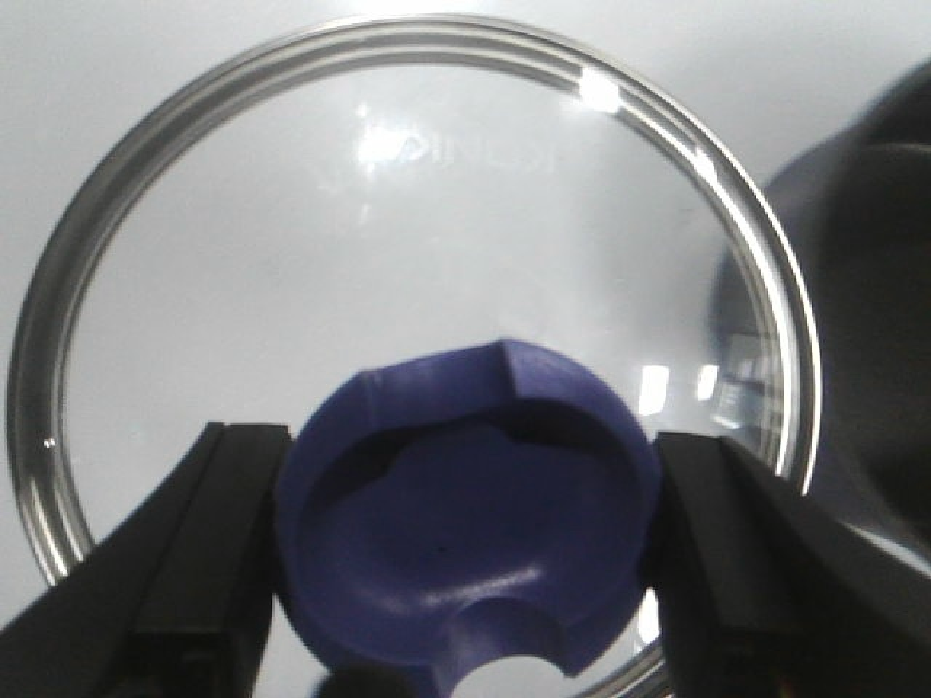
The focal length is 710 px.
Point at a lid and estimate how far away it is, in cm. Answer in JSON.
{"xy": [376, 192], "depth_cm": 28.9}
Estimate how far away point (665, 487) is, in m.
0.100
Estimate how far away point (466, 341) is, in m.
0.285
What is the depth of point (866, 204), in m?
0.288
